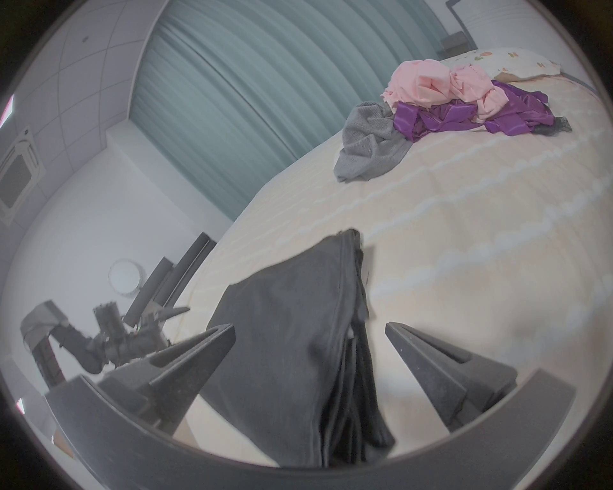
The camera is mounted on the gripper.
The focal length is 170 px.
The depth of the surface at (x=326, y=330) is 5 inches.
Looking through the camera, the surface at (x=238, y=275) is about 15 inches away.
The depth gap between the surface at (x=335, y=129) and the farther surface at (x=187, y=197) is 34 inches.
Measured point to point, the surface at (x=326, y=330) and the surface at (x=187, y=197) are 109 inches apart.
The camera sees the surface at (x=240, y=105) at a depth of 47 inches.
From the lens, the surface at (x=312, y=345) is about 5 inches away.
The surface at (x=419, y=326) sits 4 inches from the camera.
The 3D distance between the surface at (x=335, y=129) and the surface at (x=238, y=275) comes to 56 inches.
